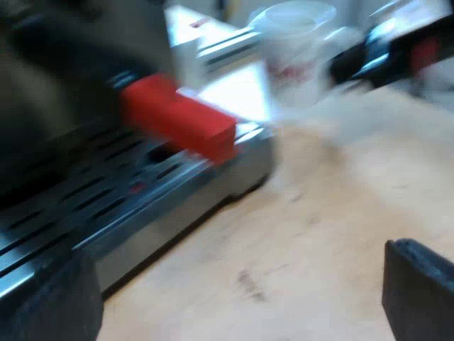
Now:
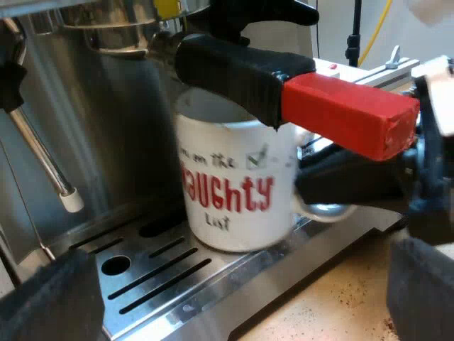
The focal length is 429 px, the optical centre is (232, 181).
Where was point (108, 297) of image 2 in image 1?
out of view
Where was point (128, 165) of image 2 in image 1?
out of view
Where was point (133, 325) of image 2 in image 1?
out of view
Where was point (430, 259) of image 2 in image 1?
on the gripper
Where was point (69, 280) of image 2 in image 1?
on the gripper
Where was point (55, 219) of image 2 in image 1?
out of view
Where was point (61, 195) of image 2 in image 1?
out of view
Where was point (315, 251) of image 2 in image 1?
[177, 217]
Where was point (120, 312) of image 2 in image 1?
out of view
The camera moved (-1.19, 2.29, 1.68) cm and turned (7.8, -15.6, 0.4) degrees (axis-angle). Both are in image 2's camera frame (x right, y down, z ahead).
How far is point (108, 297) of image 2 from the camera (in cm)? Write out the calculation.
Match in image 1: out of view, so can't triangulate
Depth by eye ≈ 26.3 cm
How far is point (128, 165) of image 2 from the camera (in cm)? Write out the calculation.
Match in image 1: out of view, so can't triangulate
Depth by eye ≈ 33.0 cm
